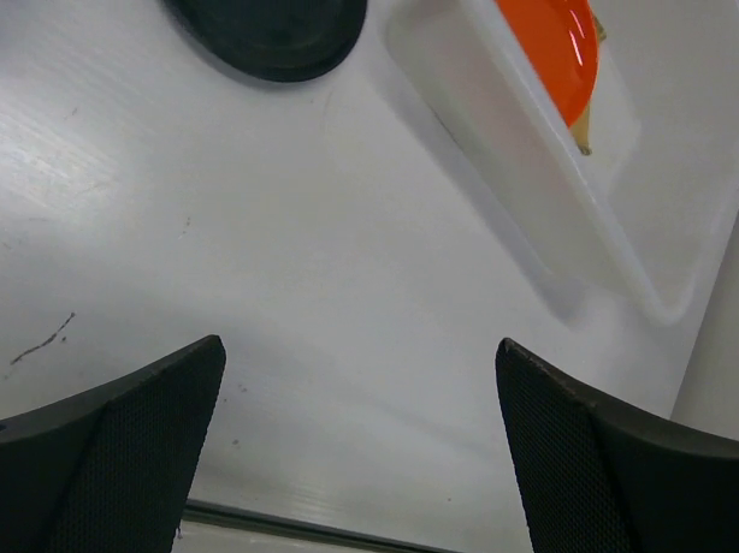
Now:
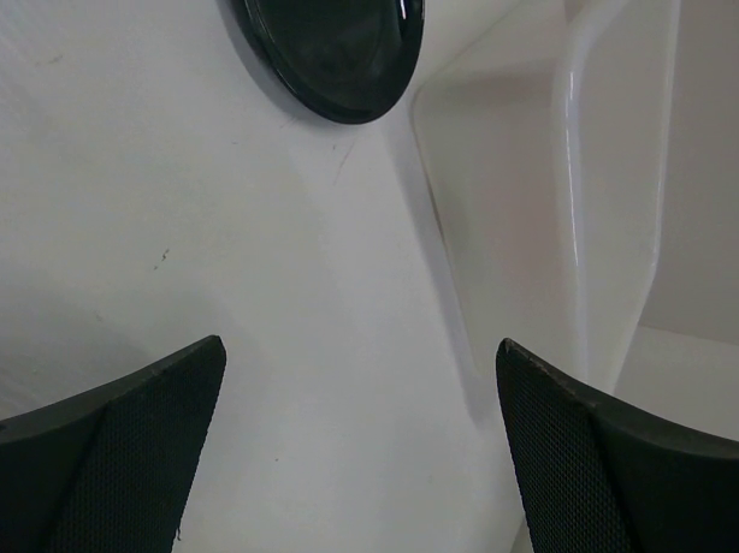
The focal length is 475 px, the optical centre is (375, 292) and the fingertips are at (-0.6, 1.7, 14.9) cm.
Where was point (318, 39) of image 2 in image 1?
[263, 19]
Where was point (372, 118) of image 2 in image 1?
[337, 63]
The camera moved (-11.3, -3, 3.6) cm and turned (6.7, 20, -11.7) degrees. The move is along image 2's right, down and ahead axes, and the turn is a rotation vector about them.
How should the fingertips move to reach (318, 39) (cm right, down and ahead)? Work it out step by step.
In image 1: (263, 19)
Lens distortion: small
With the camera's turn undone = (263, 19) rotated by (-6.7, -20, 11.7) degrees = (140, 24)
Disparity in x = 140 - 318 = -178 px
Pixels from centre = 140 - 375 = -235 px
Depth = (focal length * move right - pixels from centre * move ahead) / disparity = (475 * (-11.3) - (-235) * 3.6) / (-178) = (-5367.5 - (-846)) / (-178) = -4521.5 / (-178) = 25.4 cm
Right of the camera ≈ -3.1 cm
Down from the camera ≈ -13.7 cm
Offset = (right, down, depth) - fingertips = (-3.1, -13.7, 25.4) - (-0.6, 1.7, 14.9) = (-2.5, -15.4, 10.5) cm
Is that point where the fingertips would close? no
